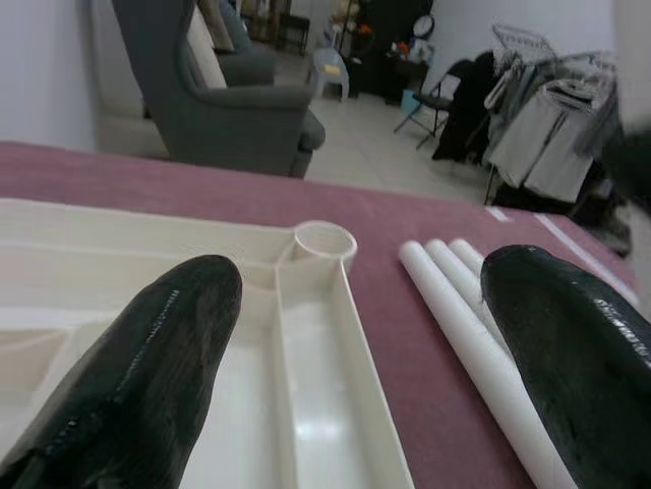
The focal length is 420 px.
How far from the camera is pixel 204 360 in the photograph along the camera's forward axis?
7.9 centimetres

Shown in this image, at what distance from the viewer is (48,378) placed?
204 mm

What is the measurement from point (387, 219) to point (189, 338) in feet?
1.60

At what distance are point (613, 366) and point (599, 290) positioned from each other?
0.01m

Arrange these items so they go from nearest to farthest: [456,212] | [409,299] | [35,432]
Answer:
[35,432]
[409,299]
[456,212]

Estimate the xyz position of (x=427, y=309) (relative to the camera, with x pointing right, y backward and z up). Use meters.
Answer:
(0.090, -0.377, -0.059)

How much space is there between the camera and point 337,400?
24.6 cm

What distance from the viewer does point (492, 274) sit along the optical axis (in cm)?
9.5

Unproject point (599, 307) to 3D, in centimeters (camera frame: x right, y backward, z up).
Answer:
(4.4, -6.6, -1.0)

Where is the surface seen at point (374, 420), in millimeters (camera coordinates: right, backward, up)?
(26, -230, -98)

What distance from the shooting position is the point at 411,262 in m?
0.42

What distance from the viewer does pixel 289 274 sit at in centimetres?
32.6

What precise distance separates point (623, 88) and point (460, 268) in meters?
0.27

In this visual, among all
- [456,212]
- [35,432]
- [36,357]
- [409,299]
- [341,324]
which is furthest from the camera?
[456,212]

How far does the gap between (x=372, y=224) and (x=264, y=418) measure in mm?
326

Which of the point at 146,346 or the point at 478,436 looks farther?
the point at 478,436

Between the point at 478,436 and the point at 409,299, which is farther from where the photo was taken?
the point at 409,299

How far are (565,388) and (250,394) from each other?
205 millimetres

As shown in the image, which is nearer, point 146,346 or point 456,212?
point 146,346

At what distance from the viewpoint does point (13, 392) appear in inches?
7.86

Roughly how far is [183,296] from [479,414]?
0.26 metres

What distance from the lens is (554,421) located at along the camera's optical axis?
7.5 cm

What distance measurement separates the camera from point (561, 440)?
7.4 centimetres
